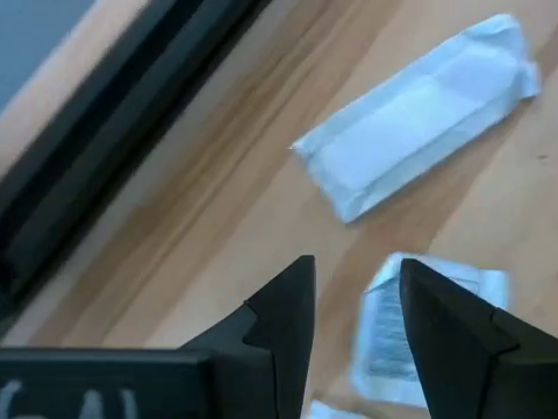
Suppose a haze effect is added that grows stronger toward the top of the picture; which of the long white wrapper @ (x=422, y=116) or the small printed packet @ (x=387, y=339) looks hazier?

the long white wrapper

Panning which way, right or left, would bring the long white wrapper @ (x=422, y=116) through the centre of the view before it exits?

right

Suppose the gripper picks items starting from the bottom of the frame and working up. Which of the small printed packet @ (x=387, y=339) or the long white wrapper @ (x=422, y=116) does it pick first?

the small printed packet

